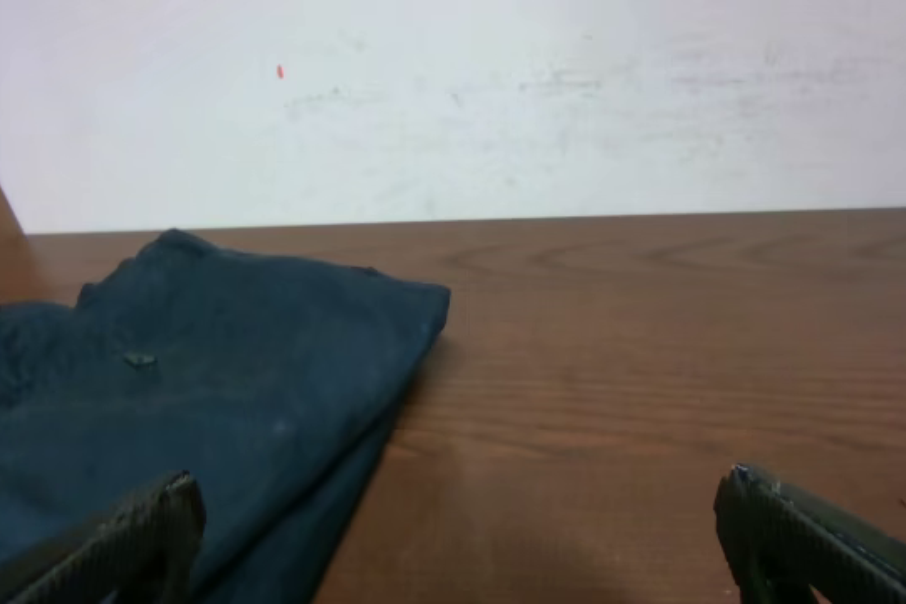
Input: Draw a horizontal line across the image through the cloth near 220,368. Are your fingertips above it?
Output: No.
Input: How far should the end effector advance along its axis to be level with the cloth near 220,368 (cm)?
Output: 18.0cm.
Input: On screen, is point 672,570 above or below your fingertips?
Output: Below.
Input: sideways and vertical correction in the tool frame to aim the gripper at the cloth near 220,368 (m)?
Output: Left: 0.132m / down: 0.091m.
